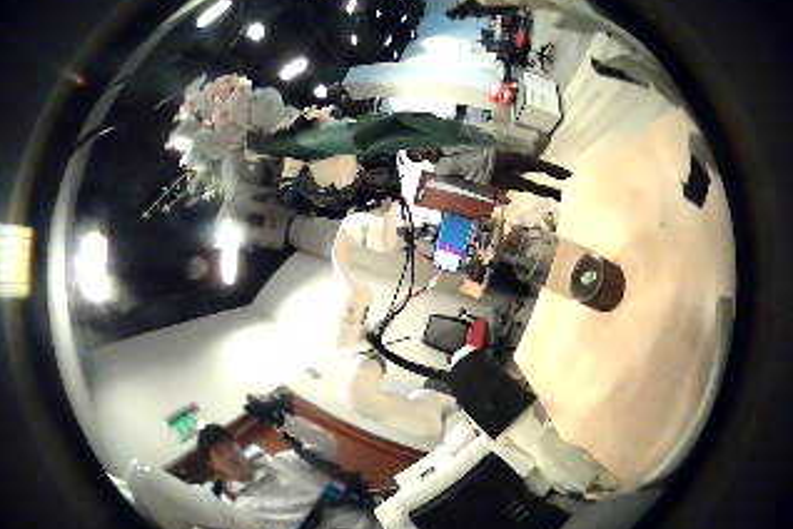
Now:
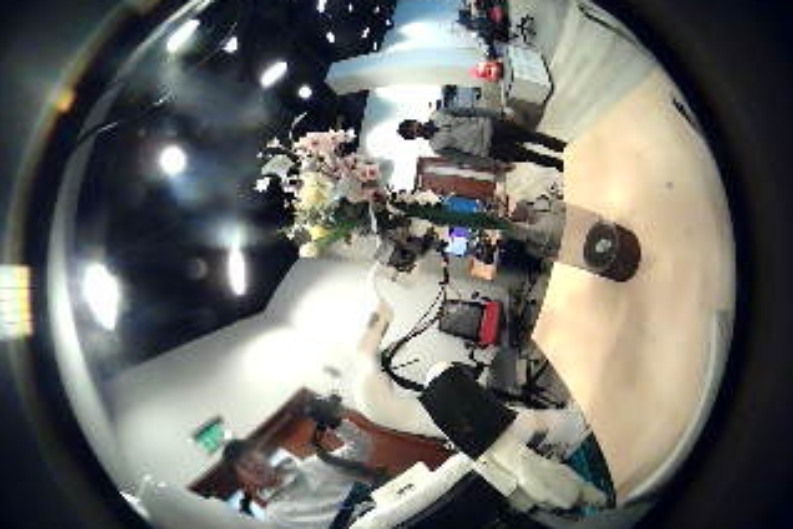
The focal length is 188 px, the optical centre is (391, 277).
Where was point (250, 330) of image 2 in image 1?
[234, 322]
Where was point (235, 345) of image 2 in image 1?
[217, 335]
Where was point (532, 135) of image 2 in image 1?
[534, 164]
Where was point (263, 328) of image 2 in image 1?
[246, 321]
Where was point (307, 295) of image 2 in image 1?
[293, 294]
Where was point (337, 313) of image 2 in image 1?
[324, 315]
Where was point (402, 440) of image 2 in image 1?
[376, 448]
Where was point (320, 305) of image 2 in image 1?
[307, 305]
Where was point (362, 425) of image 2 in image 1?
[337, 429]
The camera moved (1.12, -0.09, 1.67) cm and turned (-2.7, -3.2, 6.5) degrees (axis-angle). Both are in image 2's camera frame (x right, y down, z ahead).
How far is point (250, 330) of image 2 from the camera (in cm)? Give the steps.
In image 1: (234, 322)
Lens distortion: too large to triangulate
Depth by eye ≈ 189.9 cm
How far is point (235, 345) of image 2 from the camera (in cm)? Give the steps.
In image 1: (217, 335)
Lens distortion: too large to triangulate
Depth by eye ≈ 161.6 cm
